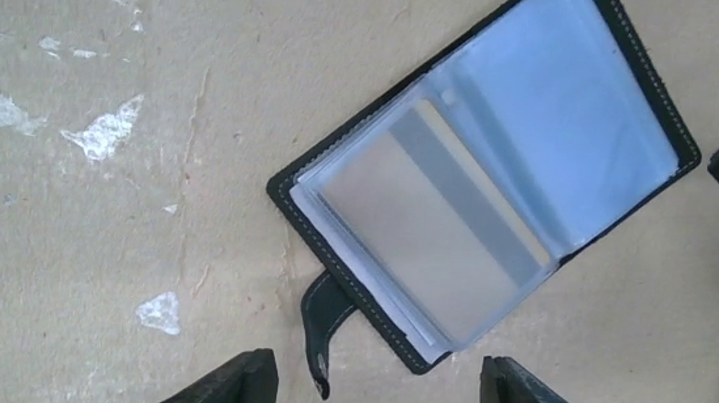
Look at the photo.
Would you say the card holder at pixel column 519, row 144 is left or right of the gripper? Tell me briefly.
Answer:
Pretty sure it's right.
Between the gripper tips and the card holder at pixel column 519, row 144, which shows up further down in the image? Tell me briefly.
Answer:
The gripper tips are further down in the image.
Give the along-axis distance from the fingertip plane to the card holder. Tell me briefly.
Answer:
About 11.0 centimetres along the axis.
